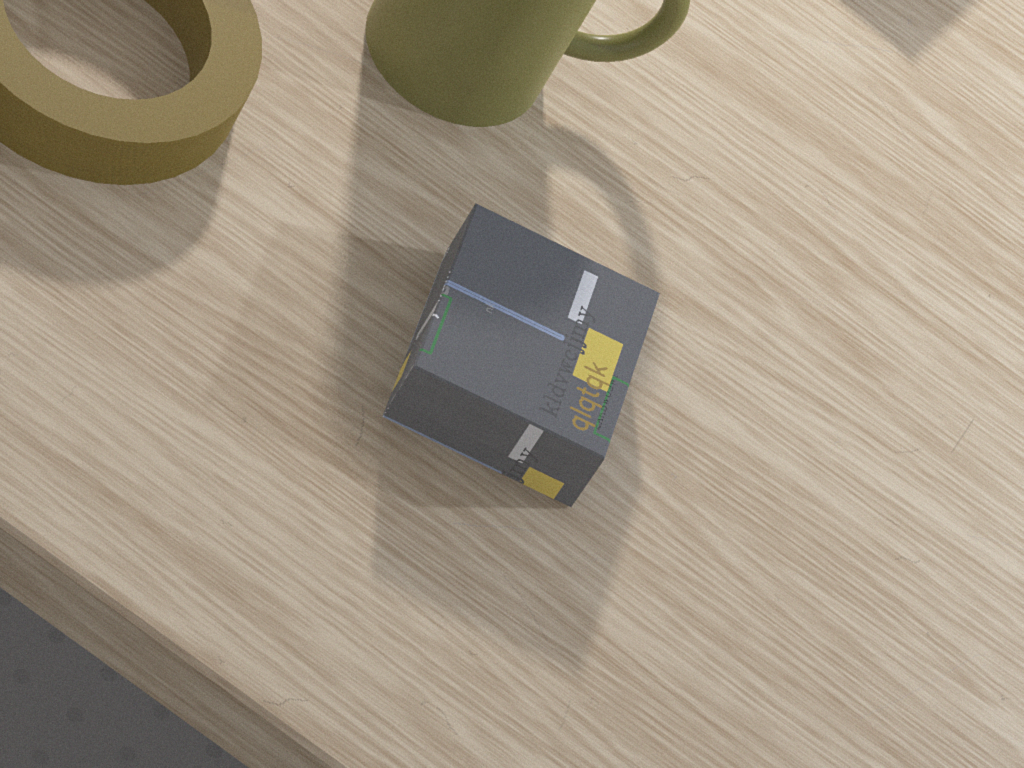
Q: How far apart are the box at (x=522, y=356) and pixel (x=290, y=407) in real space, point to point? (in m) Tell me briefly.
A: 0.08 m or so.
Q: How far apart are pixel (x=455, y=330) and pixel (x=681, y=390) in real space, point to point? (in m) Tell me briefly.
A: 0.11 m or so.
Q: How far apart are pixel (x=506, y=439) and pixel (x=944, y=567) in real space, point to point? (in m) Tell me briefly.
A: 0.17 m or so.
Q: How far apart are pixel (x=493, y=428) and pixel (x=542, y=311) in real space, point to point? (in m) Tell me briefly.
A: 0.05 m or so.
Q: At what distance from the camera does pixel (x=455, y=330) appear? (in m) Tell me briefly.
A: I'd say 1.57 m.
Q: Please report the distance between the lens and pixel (x=290, y=407). (in m) Tell me briefly.
A: Looks like 1.56 m.
Q: What depth would a depth sensor at the camera report for the box at (x=522, y=356)? (in m) Tell me briefly.
A: Depth: 1.57 m.
Q: Please tell me the depth of pixel (x=681, y=390) as seen from the camera. (in m) Tell me briefly.
A: It's 1.63 m away.
